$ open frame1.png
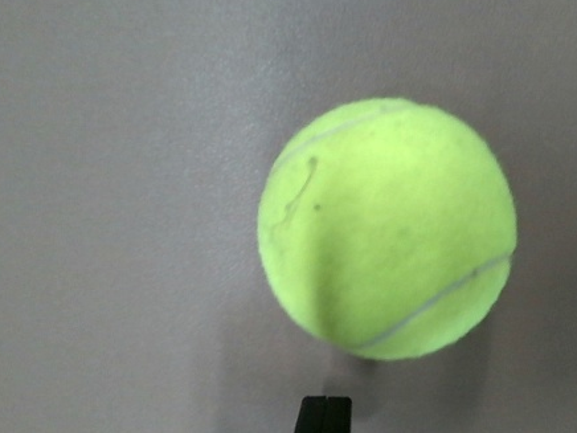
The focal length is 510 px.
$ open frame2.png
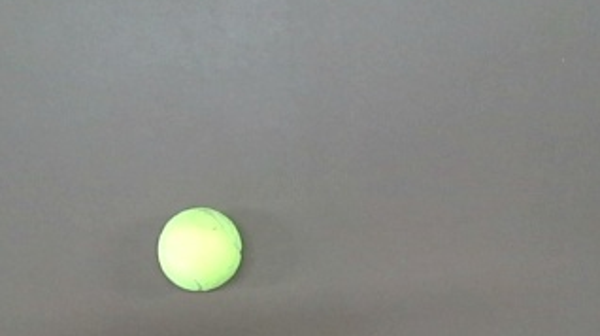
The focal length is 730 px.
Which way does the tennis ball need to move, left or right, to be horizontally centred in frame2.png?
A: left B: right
B
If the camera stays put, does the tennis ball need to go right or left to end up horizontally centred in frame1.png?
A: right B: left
B
